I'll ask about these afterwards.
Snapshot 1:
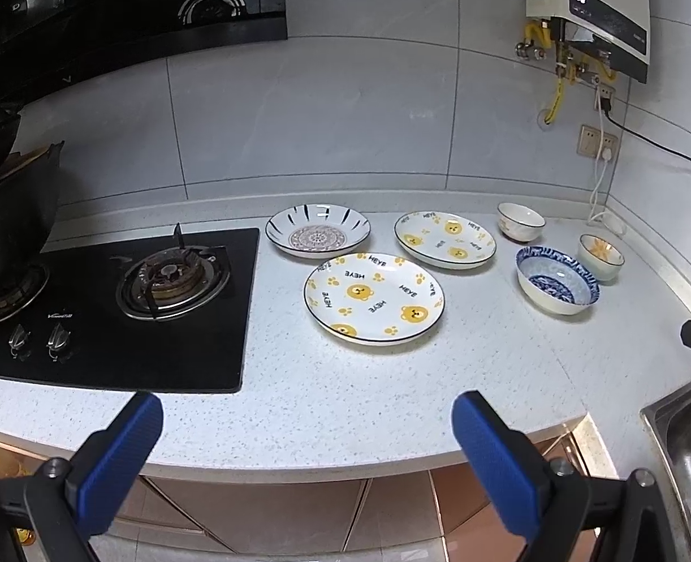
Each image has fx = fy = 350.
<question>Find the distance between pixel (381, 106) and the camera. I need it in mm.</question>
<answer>around 684mm</answer>
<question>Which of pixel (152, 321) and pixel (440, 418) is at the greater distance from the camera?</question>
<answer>pixel (152, 321)</answer>
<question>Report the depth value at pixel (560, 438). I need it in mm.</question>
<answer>around 393mm</answer>
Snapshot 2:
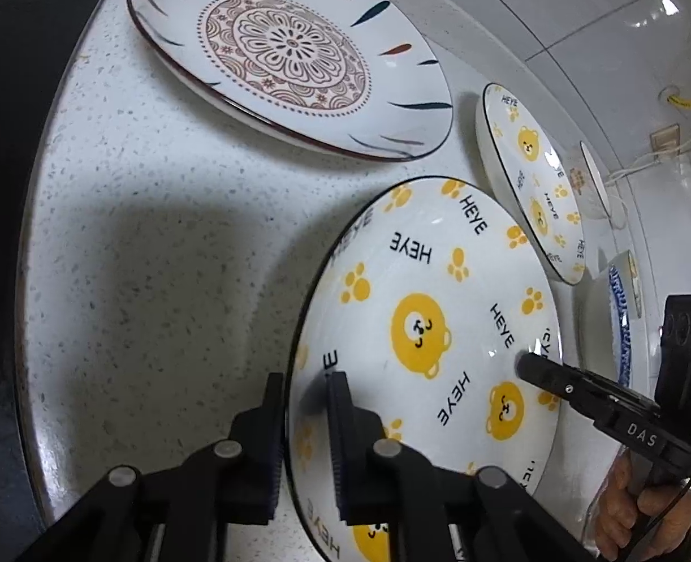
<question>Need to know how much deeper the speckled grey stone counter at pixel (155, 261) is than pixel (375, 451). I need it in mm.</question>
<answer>around 49mm</answer>
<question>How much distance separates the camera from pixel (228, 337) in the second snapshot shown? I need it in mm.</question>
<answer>around 137mm</answer>
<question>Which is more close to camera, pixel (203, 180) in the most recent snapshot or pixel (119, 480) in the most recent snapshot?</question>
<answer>pixel (119, 480) in the most recent snapshot</answer>
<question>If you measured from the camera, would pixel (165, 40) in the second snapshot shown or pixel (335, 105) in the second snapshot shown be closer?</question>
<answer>pixel (165, 40) in the second snapshot shown</answer>
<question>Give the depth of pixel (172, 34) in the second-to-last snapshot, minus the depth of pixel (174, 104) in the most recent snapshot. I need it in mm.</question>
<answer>317mm</answer>
